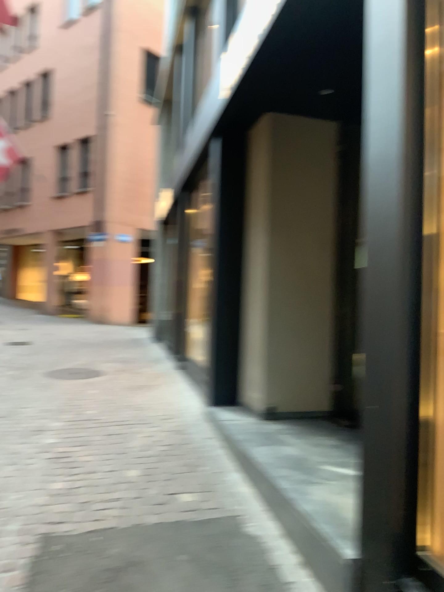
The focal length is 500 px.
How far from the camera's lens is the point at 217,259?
469 centimetres

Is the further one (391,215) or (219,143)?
(219,143)

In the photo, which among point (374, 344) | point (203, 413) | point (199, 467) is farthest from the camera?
point (203, 413)

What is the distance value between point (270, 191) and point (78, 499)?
9.08 ft

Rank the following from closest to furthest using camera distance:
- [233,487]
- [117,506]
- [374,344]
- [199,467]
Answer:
[374,344], [117,506], [233,487], [199,467]

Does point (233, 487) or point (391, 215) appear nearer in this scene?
point (391, 215)

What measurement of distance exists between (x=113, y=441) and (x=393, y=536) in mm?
2560

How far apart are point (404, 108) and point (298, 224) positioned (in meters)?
2.63

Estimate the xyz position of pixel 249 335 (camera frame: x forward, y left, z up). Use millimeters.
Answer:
(4234, -244, -390)

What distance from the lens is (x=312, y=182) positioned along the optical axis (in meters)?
4.35

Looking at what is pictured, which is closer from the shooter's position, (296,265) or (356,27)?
(356,27)

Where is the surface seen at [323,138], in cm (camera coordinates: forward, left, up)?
(440, -91, 133)

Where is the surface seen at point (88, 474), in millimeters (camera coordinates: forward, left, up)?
(3160, 847, -1174)

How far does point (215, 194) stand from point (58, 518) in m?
3.09

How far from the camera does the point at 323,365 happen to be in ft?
14.1

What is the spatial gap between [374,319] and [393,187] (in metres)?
0.45

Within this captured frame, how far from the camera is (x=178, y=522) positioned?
2586 millimetres

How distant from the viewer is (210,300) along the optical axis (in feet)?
15.5

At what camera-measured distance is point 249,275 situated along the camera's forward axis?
14.1 ft

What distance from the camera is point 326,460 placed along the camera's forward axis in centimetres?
295

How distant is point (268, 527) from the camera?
2520mm

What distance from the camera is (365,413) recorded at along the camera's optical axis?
173cm

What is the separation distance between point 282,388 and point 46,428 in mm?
1966
